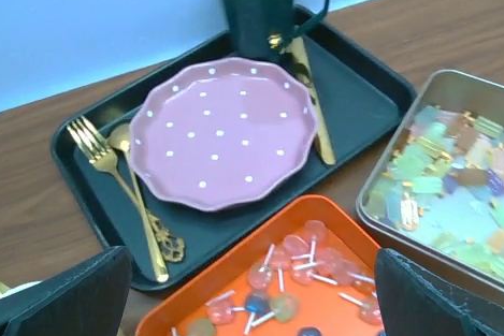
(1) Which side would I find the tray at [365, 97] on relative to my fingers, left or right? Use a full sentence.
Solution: With the gripper as reference, the tray at [365, 97] sits to the right.
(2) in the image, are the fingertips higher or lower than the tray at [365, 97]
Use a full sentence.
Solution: The fingertips are lower in the image.
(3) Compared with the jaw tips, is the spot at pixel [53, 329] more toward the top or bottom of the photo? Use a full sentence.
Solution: The spot at pixel [53, 329] is nearer the bottom of the photo than the jaw tips.
